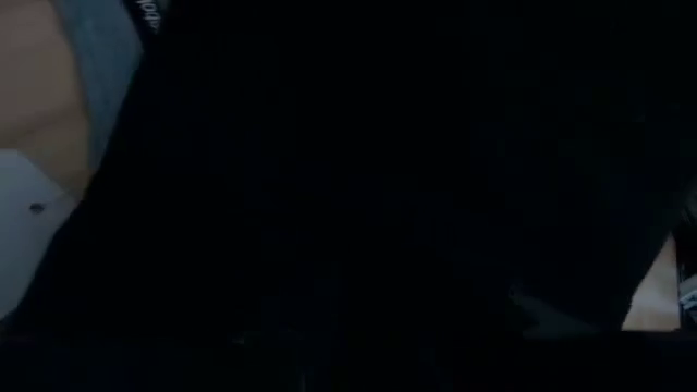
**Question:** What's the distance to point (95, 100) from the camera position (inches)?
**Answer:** 4.2in

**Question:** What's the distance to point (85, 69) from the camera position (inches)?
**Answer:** 4.2in

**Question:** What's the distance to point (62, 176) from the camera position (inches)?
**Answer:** 3.9in

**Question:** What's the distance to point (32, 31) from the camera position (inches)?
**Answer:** 4.1in

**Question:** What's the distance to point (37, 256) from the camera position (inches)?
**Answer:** 3.6in

